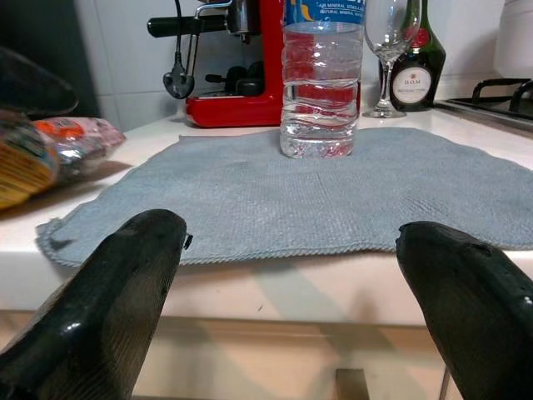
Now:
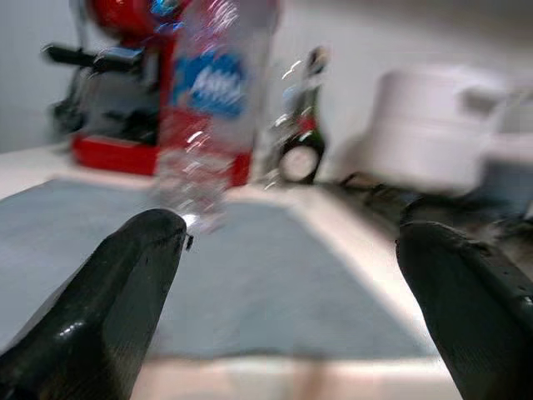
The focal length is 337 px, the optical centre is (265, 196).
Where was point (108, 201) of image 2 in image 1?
[236, 147]
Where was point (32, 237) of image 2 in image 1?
[188, 179]
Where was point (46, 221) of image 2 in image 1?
[192, 167]
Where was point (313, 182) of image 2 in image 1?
[432, 104]
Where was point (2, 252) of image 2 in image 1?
[171, 191]
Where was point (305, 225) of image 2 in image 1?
[441, 142]
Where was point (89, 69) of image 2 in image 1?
[187, 35]
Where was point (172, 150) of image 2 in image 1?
[294, 77]
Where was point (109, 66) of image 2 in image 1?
[205, 24]
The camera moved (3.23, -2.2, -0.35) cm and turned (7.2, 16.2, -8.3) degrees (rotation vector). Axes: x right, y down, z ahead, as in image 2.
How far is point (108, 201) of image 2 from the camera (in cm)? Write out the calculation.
Match in image 1: (236, 147)
Lens distortion: small
Without the rotation = (236, 147) rotated by (-7.2, -16.2, 8.3) degrees = (141, 177)
Disparity in x = 141 − 108 = 33 px
Pixels from centre = 141 − 265 = -124 px
Depth = (focal length × move right − pixels from centre × move ahead) ÷ disparity = (337 × 3.23 − (-124) × (-0.35)) ÷ 33 = (1088.51 − 43.4) ÷ 33 = 1045.11 ÷ 33 = 31.7 cm
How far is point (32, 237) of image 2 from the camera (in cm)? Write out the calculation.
Match in image 1: (188, 179)
Lens distortion: small
Without the rotation = (188, 179) rotated by (-7.2, -16.2, 8.3) degrees = (79, 202)
Disparity in x = 79 − 32 = 47 px
Pixels from centre = 79 − 265 = -186 px
Depth = (focal length × move right − pixels from centre × move ahead) ÷ disparity = (337 × 3.23 − (-186) × (-0.35)) ÷ 47 = (1088.51 − 65.1) ÷ 47 = 1023.41 ÷ 47 = 21.8 cm
